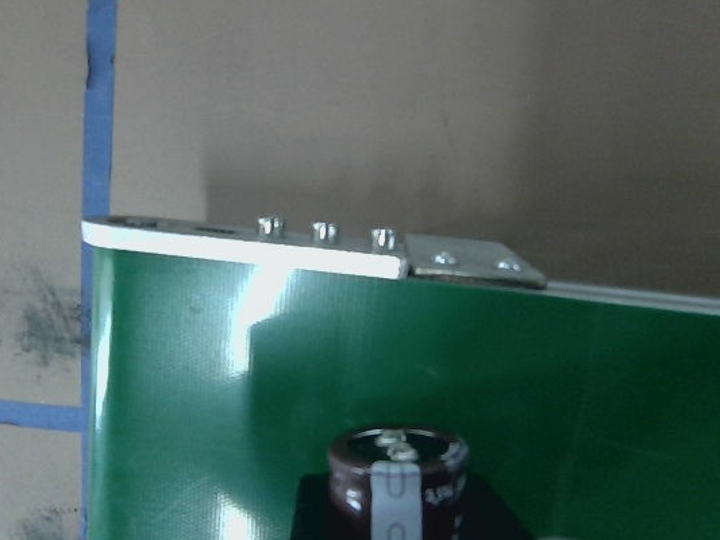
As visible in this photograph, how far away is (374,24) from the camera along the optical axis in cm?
20.8

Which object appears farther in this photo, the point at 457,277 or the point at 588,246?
the point at 588,246

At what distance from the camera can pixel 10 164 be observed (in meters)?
0.222

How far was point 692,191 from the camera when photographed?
0.691 ft

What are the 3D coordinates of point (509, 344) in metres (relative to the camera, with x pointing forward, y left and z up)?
(0.154, -0.037, -0.018)

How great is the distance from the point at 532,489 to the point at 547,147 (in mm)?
111

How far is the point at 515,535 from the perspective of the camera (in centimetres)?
12.4

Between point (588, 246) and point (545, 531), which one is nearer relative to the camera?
point (545, 531)

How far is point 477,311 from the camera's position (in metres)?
0.153

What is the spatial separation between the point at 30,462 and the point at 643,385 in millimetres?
221

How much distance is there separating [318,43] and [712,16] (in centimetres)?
12.7

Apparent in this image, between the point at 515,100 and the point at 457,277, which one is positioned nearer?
the point at 457,277

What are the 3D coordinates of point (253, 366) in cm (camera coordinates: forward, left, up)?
(15.8, 2.7, -2.5)

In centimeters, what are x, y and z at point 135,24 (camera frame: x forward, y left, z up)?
(21.2, 7.6, 8.3)

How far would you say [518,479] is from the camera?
0.160 metres

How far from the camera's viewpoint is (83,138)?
21.9cm

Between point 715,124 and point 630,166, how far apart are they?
0.030 m

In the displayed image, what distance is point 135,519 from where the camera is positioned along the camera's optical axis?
16.6cm

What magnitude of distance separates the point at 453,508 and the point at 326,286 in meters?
0.058

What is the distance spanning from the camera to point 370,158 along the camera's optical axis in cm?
21.5

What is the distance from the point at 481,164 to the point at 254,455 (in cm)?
12.0
